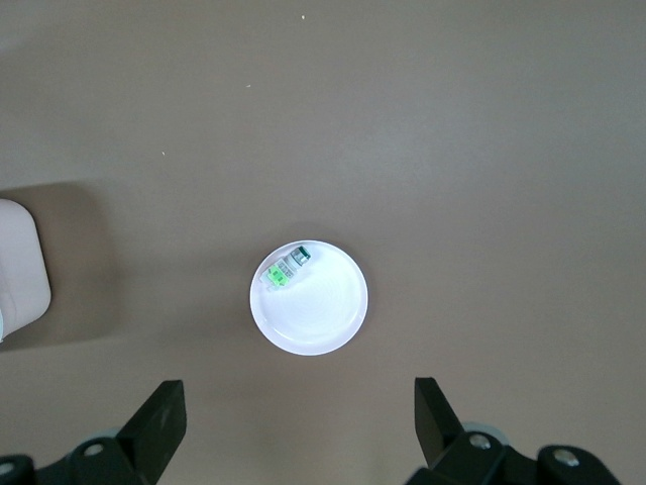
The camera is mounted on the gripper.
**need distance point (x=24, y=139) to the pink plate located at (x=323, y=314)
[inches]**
Point (x=24, y=139) and the pink plate located at (x=323, y=314) sit about 21.3 in from each other.

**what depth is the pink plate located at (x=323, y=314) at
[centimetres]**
The estimated depth of the pink plate located at (x=323, y=314) from the camera is 62.9 cm.

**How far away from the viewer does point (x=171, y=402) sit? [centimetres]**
Point (x=171, y=402) lies at roughly 13.6 cm from the camera.

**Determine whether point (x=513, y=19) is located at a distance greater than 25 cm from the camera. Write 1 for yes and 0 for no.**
1

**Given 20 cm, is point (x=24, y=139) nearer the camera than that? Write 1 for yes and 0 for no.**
0

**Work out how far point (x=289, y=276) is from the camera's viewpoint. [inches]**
Point (x=289, y=276) is at a depth of 23.5 in.

